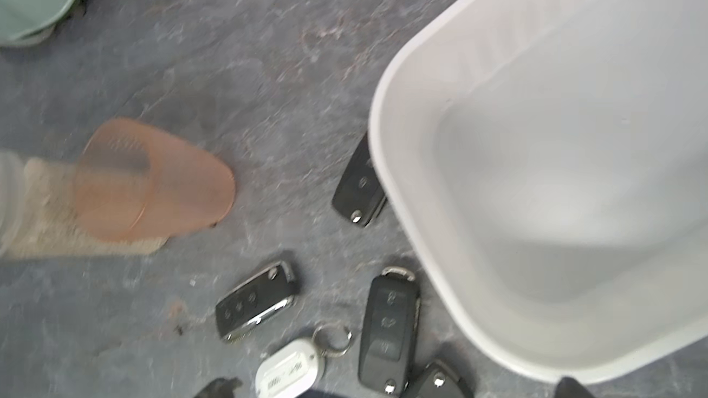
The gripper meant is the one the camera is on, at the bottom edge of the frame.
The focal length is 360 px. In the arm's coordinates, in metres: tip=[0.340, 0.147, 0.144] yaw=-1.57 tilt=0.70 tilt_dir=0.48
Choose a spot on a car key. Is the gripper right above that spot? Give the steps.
Car key: pixel (392, 307)
Going straight down, the gripper lands at: (454, 326)
Error right in the picture ≈ -0.048 m
Error up in the picture ≈ -0.004 m
Picture right, in the arm's axes = (cos(yaw), sin(yaw)) = (cos(-1.57), sin(-1.57)) = (0.001, -1.000)
Picture up, in the arm's axes = (-sin(yaw), cos(yaw)) = (1.000, 0.001)
Move = error right × picture right + error up × picture up = -0.048 × (0.001, -1.000) + (-0.004) × (1.000, 0.001) = (-0.004, 0.048) m
New position = tip + move = (0.340, 0.147) + (-0.004, 0.048) = (0.336, 0.195) m
Distance to move = √((-0.004)² + 0.048²) = 0.048 m
Lined up (within 0.02 m)? 0.048 ≥ 0.02, so no
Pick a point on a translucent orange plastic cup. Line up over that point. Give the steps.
Translucent orange plastic cup: pixel (150, 186)
Going straight down, the gripper lands at: (454, 326)
Error right in the picture ≈ -0.178 m
Error up in the picture ≈ 0.063 m
Picture right, in the arm's axes = (cos(yaw), sin(yaw)) = (cos(-1.57), sin(-1.57)) = (0.001, -1.000)
Picture up, in the arm's axes = (-sin(yaw), cos(yaw)) = (1.000, 0.001)
Move = error right × picture right + error up × picture up = -0.178 × (0.001, -1.000) + 0.063 × (1.000, 0.001) = (0.063, 0.178) m
New position = tip + move = (0.340, 0.147) + (0.063, 0.178) = (0.403, 0.325) m
Distance to move = √(0.063² + 0.178²) = 0.189 m
Lined up to begin with (within 0.02 m)? 0.189 ≥ 0.02, so no
